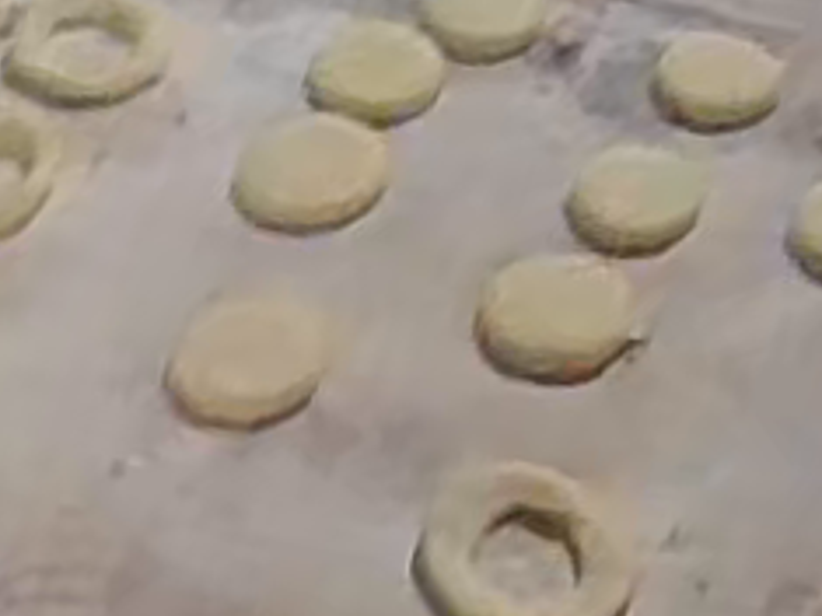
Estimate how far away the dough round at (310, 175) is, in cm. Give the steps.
Edges: (231, 175), (390, 174)
Real size: about 6.0 cm
Size in pixels = sqrt((390 - 231)^2 + (175 - 174)^2) = 159 px
Focal length: about 2080 px
Depth = focal length * real size / size in pixels = 2080 * 6.0 / 159 = 78.5 cm
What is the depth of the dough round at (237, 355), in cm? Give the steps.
Edges: (167, 363), (330, 363)
Real size: about 5.6 cm
Size in pixels = 330 - 167 = 163 px
Depth = focal length * real size / size in pixels = 2080 * 5.6 / 163 = 71.5 cm
